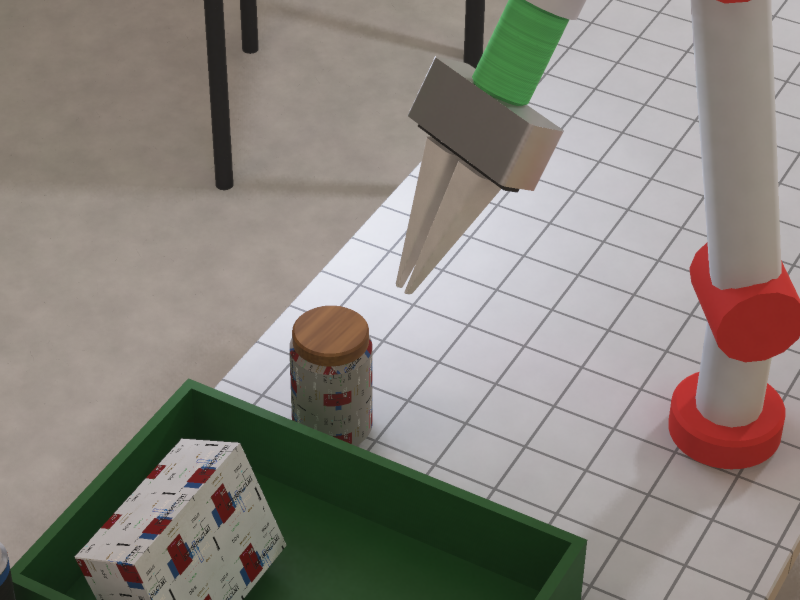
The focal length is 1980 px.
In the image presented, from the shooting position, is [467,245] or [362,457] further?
[467,245]

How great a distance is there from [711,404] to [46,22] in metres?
2.010

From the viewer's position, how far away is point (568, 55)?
2227 millimetres

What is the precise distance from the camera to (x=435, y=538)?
1654 millimetres

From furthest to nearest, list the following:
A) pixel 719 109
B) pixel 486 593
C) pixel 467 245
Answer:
pixel 467 245, pixel 486 593, pixel 719 109

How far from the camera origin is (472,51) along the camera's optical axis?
2889mm

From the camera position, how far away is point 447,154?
1.557 metres

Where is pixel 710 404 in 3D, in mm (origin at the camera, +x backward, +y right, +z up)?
(-1724, 271, -91)

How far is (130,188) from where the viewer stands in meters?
3.081

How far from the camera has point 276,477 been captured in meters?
1.715

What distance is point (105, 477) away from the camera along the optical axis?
5.315 feet

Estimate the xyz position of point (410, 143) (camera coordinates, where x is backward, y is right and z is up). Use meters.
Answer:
(-3.178, 0.017, 0.252)

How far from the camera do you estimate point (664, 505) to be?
1.705 metres

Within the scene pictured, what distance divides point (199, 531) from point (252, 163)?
164.1 cm

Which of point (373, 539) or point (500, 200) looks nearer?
point (373, 539)

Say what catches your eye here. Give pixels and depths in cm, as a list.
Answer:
- box (186, 531): 153.0 cm

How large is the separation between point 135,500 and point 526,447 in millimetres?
378

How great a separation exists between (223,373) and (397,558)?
1.145m
